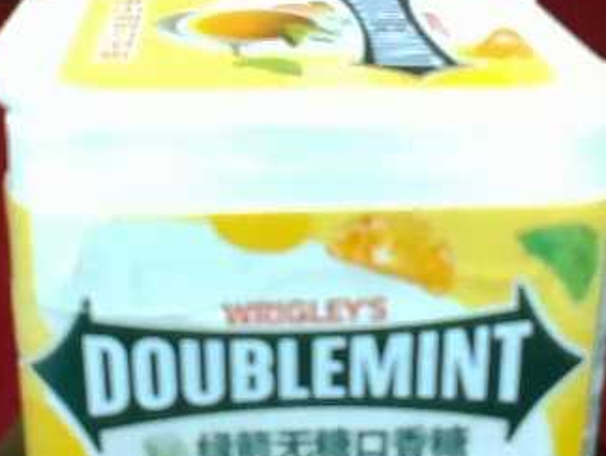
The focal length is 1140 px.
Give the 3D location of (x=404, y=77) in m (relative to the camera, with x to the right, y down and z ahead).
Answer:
(0.007, -0.010, 0.075)

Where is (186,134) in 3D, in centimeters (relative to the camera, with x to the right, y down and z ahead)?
(-0.7, -0.6, 7.0)

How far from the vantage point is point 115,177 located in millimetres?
70

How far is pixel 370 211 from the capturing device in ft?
0.24

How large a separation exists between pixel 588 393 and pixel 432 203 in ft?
0.06

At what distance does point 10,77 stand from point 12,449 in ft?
0.12

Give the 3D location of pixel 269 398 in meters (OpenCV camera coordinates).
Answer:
(-0.002, 0.011, 0.076)

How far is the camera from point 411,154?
7.1 centimetres

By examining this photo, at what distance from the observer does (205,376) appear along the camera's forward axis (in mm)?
75

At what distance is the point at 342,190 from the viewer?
7.2cm

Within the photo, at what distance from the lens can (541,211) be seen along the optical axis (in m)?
0.07

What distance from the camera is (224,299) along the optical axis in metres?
0.07

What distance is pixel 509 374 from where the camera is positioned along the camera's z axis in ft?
0.25

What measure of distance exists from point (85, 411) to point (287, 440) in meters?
0.01

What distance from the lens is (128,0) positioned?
0.10m
